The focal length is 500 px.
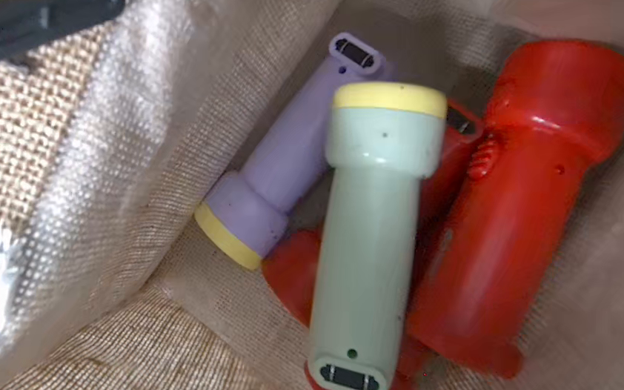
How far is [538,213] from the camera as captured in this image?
0.661ft

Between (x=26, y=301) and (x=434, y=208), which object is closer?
(x=26, y=301)

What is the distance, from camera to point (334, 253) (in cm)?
20.0

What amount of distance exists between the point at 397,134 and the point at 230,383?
0.119m

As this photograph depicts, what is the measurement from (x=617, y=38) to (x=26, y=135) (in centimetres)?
20.2

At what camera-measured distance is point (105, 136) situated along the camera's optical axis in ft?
0.359

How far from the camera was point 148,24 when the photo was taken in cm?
10.7

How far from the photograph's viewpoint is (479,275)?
19.8 cm

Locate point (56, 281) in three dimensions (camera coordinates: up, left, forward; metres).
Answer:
(-0.021, 0.066, 0.117)

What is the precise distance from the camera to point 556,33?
0.219 meters

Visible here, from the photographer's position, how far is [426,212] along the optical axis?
0.224m

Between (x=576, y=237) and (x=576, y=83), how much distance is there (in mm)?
53

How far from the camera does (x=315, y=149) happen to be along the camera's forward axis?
249mm

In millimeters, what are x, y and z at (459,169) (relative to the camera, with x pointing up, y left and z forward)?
(10, -53, 220)

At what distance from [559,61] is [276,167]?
113 millimetres

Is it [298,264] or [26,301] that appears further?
[298,264]

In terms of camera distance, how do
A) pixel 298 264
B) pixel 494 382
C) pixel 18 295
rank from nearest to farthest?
1. pixel 18 295
2. pixel 494 382
3. pixel 298 264

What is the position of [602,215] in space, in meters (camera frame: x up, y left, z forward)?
(-0.006, -0.097, 0.215)

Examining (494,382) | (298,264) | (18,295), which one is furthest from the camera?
(298,264)

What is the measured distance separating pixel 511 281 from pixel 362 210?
0.052m

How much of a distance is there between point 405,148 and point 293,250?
0.252 feet

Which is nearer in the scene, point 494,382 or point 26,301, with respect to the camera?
point 26,301

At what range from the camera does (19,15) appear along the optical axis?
0.079 metres
